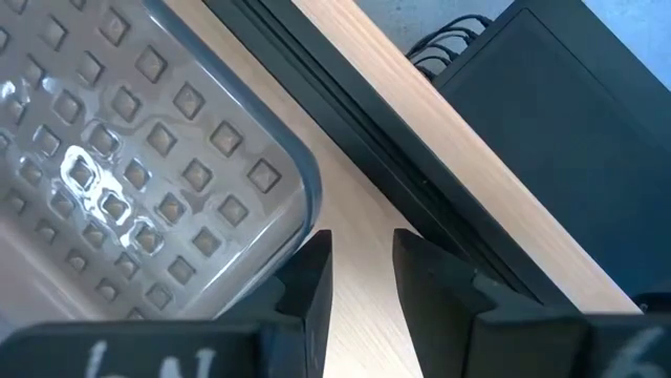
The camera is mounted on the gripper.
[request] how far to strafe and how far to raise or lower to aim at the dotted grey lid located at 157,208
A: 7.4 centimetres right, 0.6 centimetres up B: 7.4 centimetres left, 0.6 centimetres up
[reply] B
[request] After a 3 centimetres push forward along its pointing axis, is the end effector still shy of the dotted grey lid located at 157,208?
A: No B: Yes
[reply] A
